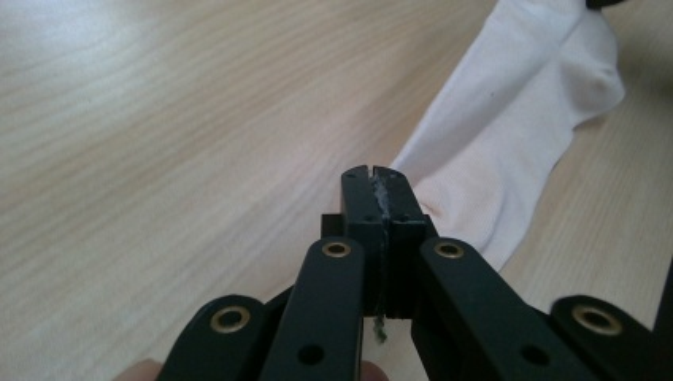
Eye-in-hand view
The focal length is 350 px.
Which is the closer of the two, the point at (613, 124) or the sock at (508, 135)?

The sock at (508, 135).

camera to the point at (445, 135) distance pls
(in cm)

13.2 cm.

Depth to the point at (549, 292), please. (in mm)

138 mm.

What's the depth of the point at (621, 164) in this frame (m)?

0.187 m.

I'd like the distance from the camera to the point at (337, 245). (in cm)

7.5 cm.

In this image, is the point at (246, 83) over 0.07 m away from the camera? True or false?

True.

